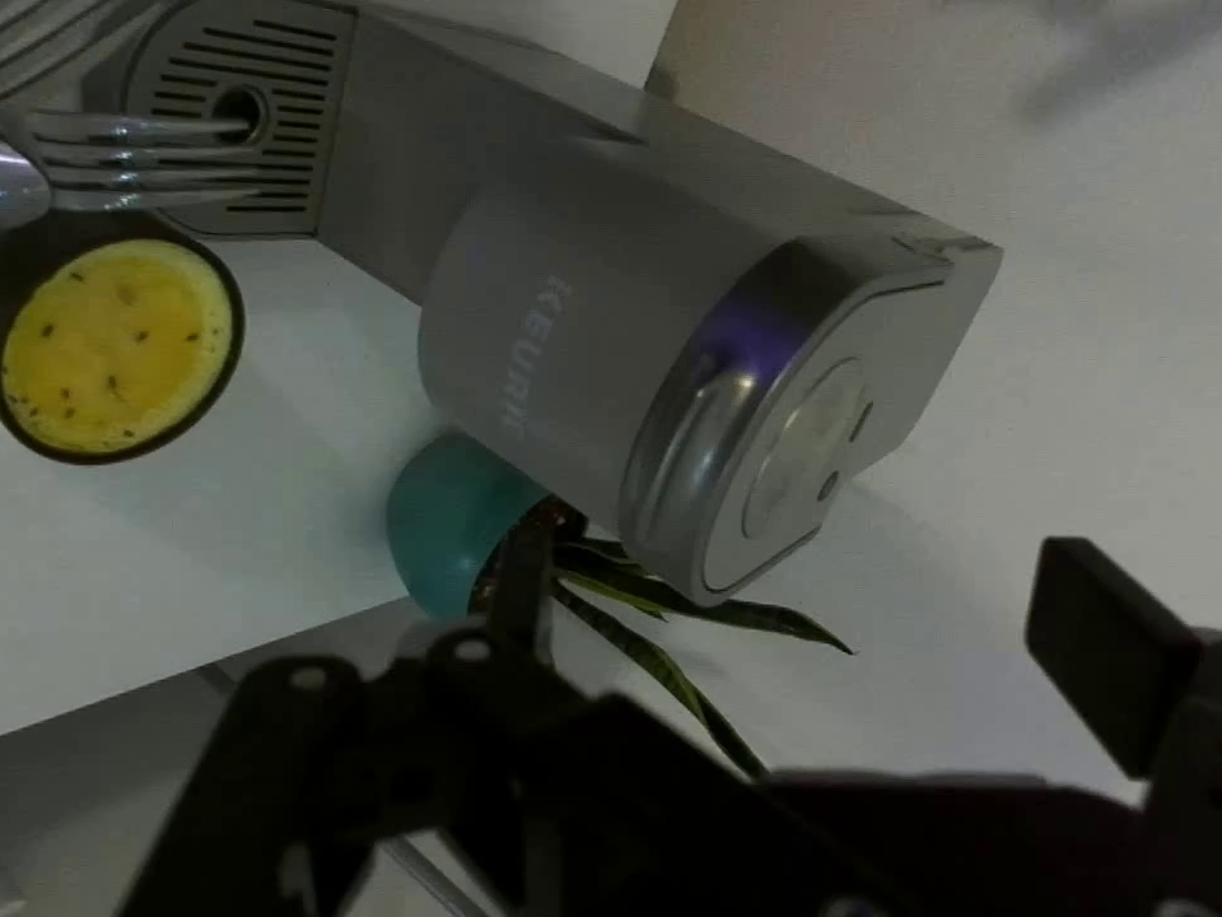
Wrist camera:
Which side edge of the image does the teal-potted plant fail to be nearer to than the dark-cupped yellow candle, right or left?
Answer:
left
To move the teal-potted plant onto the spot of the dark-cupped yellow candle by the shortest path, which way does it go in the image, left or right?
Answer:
left
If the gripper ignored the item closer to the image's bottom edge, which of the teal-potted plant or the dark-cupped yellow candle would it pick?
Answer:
the dark-cupped yellow candle
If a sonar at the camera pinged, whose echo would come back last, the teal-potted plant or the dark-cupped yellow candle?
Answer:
the teal-potted plant
